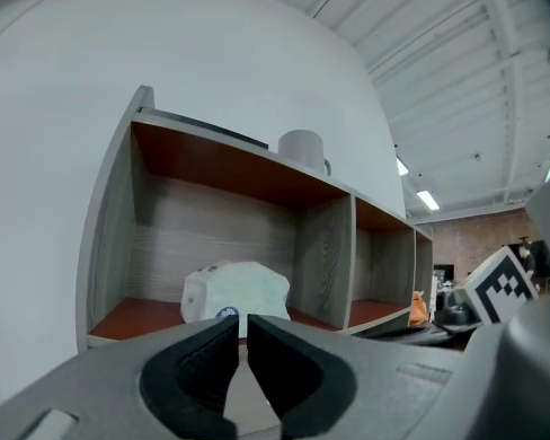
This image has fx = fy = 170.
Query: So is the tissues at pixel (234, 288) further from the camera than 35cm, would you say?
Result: No
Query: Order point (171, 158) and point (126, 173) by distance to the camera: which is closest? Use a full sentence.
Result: Measured from the camera, the closer of point (171, 158) and point (126, 173) is point (126, 173).
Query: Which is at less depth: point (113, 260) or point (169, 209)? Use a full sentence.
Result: In the depth comparison of point (113, 260) and point (169, 209), the closer one is point (113, 260).
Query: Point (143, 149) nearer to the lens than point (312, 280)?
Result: Yes
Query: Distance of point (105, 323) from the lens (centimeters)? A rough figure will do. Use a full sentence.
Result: Point (105, 323) lies at roughly 10cm from the camera.
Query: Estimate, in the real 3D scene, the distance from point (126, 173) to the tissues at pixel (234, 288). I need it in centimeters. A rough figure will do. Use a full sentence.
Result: Measured point to point, point (126, 173) and the tissues at pixel (234, 288) are 17cm apart.
